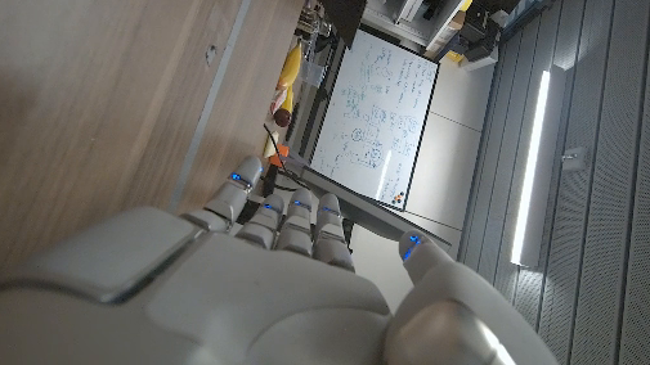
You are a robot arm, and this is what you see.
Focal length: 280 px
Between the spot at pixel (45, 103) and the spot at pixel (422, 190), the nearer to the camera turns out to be the spot at pixel (45, 103).
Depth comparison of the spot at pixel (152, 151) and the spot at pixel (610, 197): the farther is the spot at pixel (610, 197).
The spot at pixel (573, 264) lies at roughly 1.35 meters from the camera.
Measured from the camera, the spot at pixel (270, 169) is 1.13 meters away.
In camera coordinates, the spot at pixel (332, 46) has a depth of 2.21 meters.
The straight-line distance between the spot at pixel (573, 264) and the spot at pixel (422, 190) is 1.16 meters.
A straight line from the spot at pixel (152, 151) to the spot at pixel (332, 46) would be 2.22 meters long.
